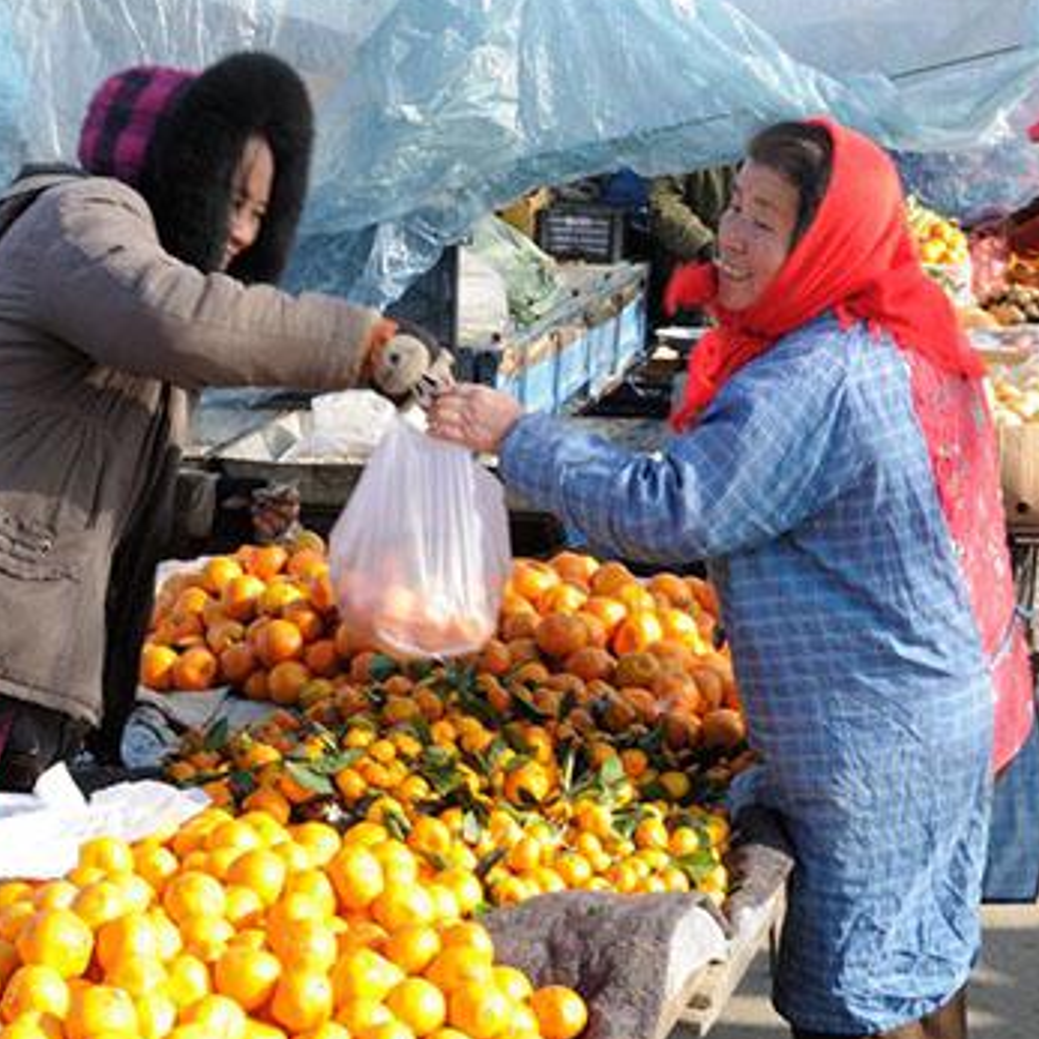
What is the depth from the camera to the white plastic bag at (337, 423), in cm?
582.8
